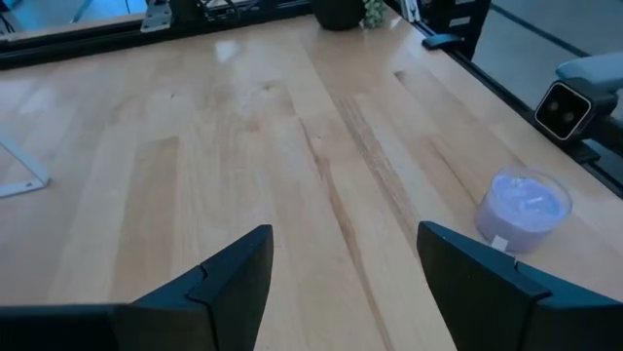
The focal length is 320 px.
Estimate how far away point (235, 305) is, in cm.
7.0
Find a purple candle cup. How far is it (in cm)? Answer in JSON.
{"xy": [527, 204], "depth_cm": 22.2}
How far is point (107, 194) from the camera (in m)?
0.31
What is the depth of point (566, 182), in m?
0.28
